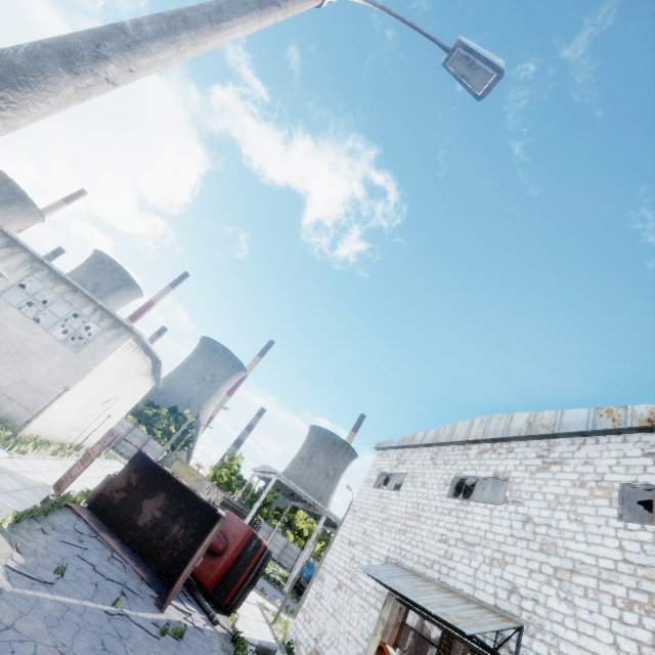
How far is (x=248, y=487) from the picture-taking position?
59.2 m

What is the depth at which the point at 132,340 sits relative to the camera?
71.3 ft

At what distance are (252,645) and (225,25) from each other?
703 inches

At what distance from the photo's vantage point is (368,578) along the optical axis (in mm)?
14477

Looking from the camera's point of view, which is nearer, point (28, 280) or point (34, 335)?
point (34, 335)

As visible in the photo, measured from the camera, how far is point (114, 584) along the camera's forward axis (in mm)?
10203

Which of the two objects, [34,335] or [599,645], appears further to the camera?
[34,335]

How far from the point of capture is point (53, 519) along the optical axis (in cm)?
1157

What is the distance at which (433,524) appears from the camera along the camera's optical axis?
13.5 meters

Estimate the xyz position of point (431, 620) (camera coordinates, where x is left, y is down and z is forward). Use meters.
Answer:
(-3.40, 9.60, 10.73)

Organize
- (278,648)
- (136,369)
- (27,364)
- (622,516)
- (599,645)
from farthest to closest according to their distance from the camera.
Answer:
(136,369)
(27,364)
(278,648)
(622,516)
(599,645)

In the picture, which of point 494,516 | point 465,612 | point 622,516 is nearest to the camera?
point 622,516

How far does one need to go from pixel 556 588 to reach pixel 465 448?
21.7 feet

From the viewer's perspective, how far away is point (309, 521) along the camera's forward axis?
206 feet

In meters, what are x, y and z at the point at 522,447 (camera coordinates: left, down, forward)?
(-7.37, 4.55, 12.38)

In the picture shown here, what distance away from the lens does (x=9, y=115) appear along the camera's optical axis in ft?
6.69

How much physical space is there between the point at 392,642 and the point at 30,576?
17796 millimetres

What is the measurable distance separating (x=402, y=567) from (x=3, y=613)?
40.0 ft

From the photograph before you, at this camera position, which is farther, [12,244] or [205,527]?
[12,244]

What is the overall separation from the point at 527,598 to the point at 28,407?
23886mm

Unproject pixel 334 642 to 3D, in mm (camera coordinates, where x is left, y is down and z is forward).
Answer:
(-277, 13115, 13648)

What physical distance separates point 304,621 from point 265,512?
1913 inches

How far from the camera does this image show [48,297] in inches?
1288
